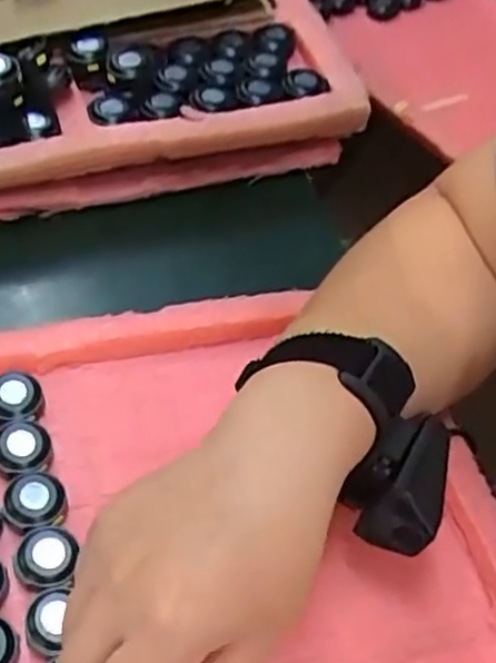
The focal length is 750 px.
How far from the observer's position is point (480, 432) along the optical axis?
0.513 m

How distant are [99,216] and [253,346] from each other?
0.151m

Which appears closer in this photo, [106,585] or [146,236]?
[106,585]

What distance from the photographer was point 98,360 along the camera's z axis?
40.1 centimetres

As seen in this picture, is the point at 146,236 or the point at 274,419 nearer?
the point at 274,419

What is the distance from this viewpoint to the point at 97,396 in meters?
0.392

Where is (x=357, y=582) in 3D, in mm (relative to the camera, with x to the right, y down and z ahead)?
(50, 116, 338)

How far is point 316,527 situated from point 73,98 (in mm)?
336

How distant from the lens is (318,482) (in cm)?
27.8

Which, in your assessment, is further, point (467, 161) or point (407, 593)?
point (467, 161)

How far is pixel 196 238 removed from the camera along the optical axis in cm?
54.3

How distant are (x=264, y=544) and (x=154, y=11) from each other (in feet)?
1.273

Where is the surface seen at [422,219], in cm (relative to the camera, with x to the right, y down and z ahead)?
(8.5, -5.2, 40.9)

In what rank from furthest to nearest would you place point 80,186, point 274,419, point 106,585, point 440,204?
1. point 80,186
2. point 440,204
3. point 274,419
4. point 106,585

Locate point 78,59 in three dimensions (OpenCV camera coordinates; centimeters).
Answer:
(-11.2, -17.0, 50.9)

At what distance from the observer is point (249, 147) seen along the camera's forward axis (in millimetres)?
512

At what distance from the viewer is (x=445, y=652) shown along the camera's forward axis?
32.7 cm

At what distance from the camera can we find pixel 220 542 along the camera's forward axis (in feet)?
0.818

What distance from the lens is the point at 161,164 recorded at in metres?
0.496

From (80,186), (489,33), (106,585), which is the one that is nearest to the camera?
(106,585)

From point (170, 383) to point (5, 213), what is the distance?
167 mm

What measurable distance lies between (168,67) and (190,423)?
0.251 m

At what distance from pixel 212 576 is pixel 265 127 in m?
0.334
